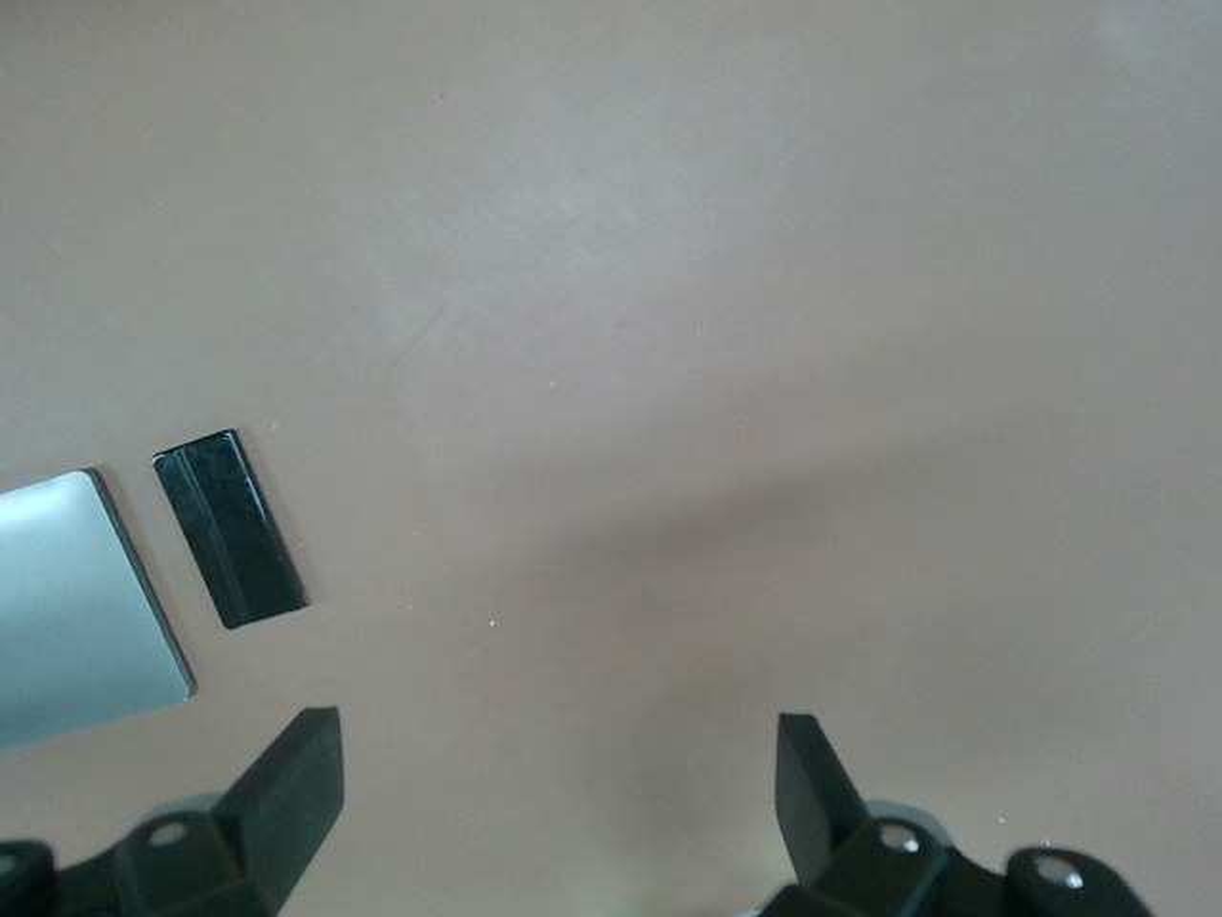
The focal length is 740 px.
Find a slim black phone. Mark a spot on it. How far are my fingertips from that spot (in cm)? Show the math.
Where the fingertips would meet: pixel (567, 730), depth ≈ 16.4 cm
Slim black phone: pixel (231, 530), depth ≈ 60.9 cm
Forward = object depth − fingertip depth = 60.9 − 16.4 = 44.5 cm
Right of the fingertips ≈ -30.7 cm
Down from the fingertips ≈ -0.3 cm
Total distance = √(forward² + right² + down²) = √(44.5² + (-30.7)² + (-0.3)²) = 54.1 cm
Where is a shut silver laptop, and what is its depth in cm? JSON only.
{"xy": [77, 612], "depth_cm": 62.3}
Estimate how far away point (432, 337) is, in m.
0.57
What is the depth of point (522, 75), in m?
0.53
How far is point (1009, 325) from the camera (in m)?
0.55
